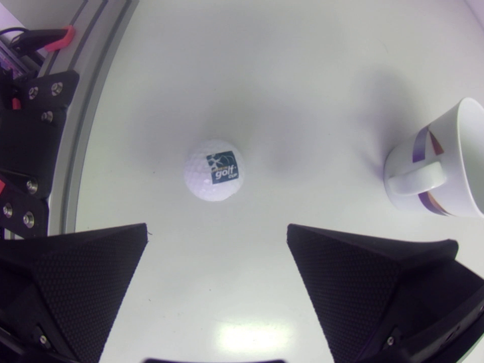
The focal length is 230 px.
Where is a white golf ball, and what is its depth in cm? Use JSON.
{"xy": [214, 165], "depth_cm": 14.2}
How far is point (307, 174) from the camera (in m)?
0.178
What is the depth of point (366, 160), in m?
0.175
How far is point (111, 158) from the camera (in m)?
0.195
